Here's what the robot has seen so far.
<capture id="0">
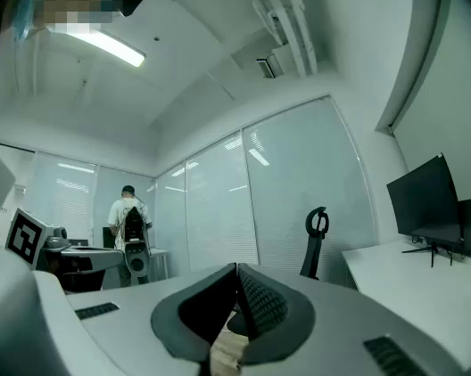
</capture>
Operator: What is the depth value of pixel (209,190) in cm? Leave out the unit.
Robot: 208
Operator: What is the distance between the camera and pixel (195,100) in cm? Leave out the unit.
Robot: 288
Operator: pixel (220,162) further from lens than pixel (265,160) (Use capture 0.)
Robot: Yep.
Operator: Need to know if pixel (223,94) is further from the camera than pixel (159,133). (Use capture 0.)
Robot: Nope.
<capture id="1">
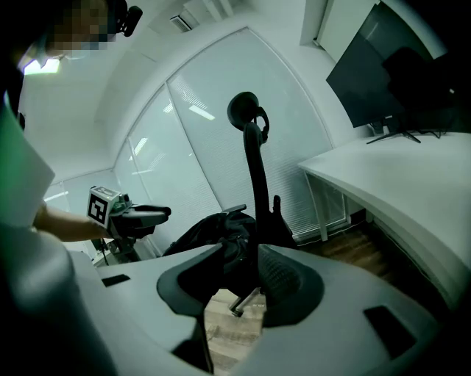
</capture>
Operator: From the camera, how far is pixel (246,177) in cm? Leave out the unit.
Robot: 107
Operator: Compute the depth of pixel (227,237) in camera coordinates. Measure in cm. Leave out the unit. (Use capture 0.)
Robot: 173
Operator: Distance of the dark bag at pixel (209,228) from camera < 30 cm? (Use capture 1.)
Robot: Nope.
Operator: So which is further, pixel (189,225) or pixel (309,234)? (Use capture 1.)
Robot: pixel (189,225)
